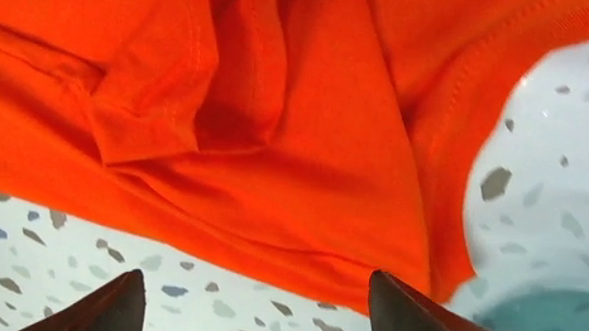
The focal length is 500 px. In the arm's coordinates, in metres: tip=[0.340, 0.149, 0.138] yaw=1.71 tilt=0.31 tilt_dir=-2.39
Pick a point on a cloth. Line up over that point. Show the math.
Cloth: pixel (259, 90)
Spot straight below the gripper: (299, 119)
Offset right in the image ≈ -0.019 m
Offset up in the image ≈ 0.013 m
Image right, in the arm's axes = (cos(yaw), sin(yaw)) = (cos(1.71), sin(1.71)) = (-0.139, 0.990)
Image up, in the arm's axes = (-sin(yaw), cos(yaw)) = (-0.990, -0.139)
Move = offset right × image right + offset up × image up = -0.019 × (-0.139, 0.990) + 0.013 × (-0.990, -0.139) = (-0.010, -0.021) m
Goal = tip + move = (0.340, 0.149) + (-0.010, -0.021) = (0.330, 0.128) m
Distance to move = √((-0.010)² + (-0.021)²) = 0.023 m
Lined up to begin with (within 0.02 m)? 0.023 ≥ 0.02, so no
